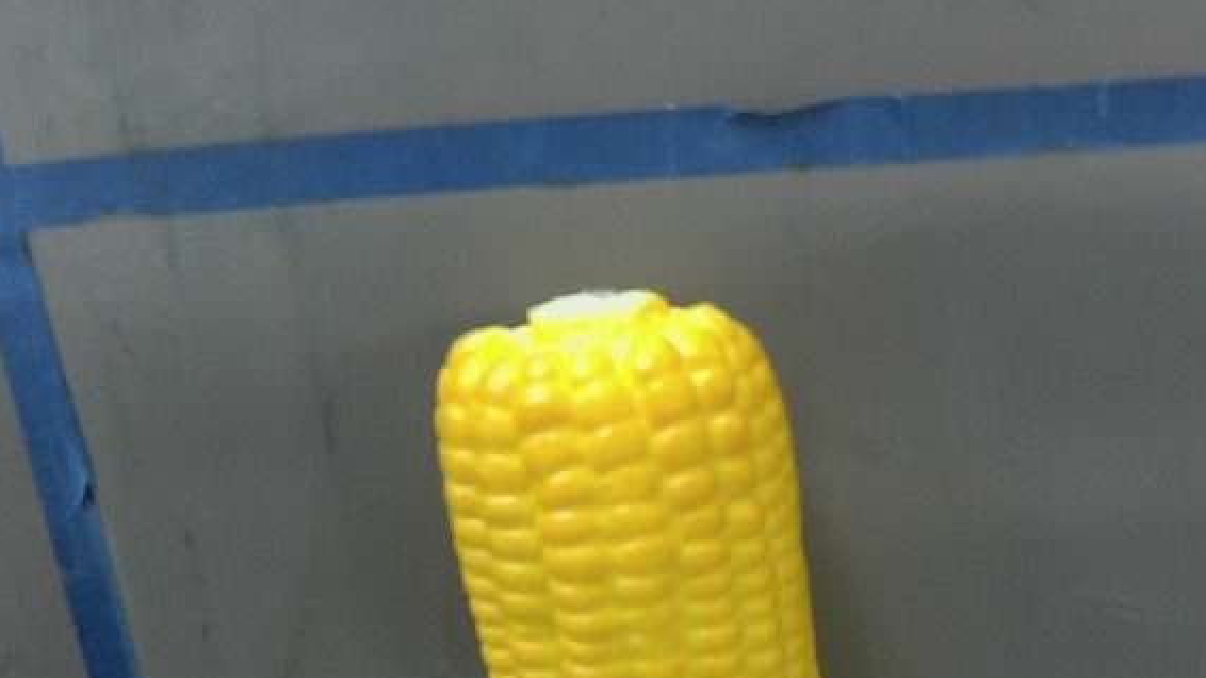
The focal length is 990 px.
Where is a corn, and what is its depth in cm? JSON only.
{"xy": [614, 448], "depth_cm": 12.0}
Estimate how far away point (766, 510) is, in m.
0.132
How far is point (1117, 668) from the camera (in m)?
0.177
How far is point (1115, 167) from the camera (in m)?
0.152
